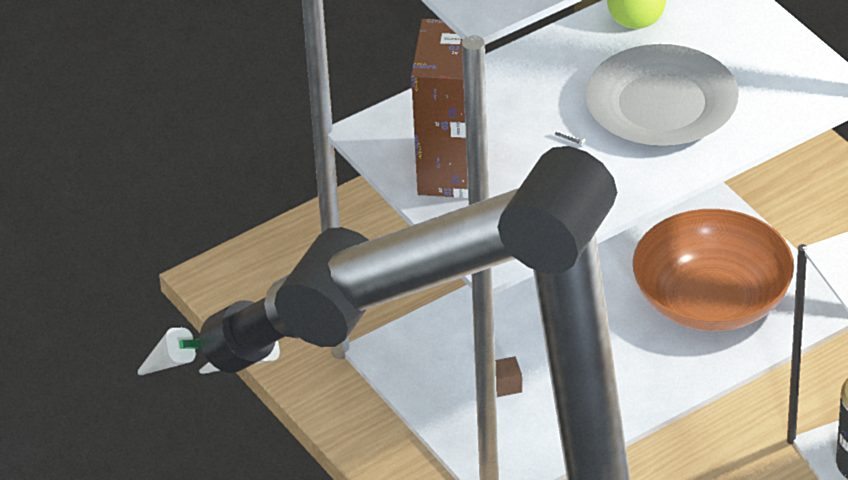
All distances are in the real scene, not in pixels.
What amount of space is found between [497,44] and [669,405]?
5.950ft

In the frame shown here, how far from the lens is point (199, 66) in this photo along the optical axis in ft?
17.043

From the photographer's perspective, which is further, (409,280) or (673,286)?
(673,286)

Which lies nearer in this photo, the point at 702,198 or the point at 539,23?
the point at 702,198

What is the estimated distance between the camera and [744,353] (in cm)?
351.6

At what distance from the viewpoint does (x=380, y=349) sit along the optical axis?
3.541 metres

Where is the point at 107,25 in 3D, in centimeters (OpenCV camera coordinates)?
(-51.3, -34.8, 527.7)

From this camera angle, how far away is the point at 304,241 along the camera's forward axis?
3680 mm

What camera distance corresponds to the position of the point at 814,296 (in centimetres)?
357.4

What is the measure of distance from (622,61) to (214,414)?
1.445 metres

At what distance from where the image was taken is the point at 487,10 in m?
2.954

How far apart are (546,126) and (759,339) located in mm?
391

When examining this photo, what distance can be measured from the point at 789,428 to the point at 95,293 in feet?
5.473

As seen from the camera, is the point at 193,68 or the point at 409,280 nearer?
the point at 409,280

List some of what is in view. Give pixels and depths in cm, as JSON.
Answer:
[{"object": "box", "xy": [439, 112], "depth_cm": 316.6}, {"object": "bowl", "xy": [713, 268], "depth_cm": 360.4}]

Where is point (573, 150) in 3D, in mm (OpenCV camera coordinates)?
(128, -77, 2795)

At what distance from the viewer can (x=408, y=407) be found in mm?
3477

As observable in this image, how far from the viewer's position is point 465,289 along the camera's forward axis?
3.602 meters
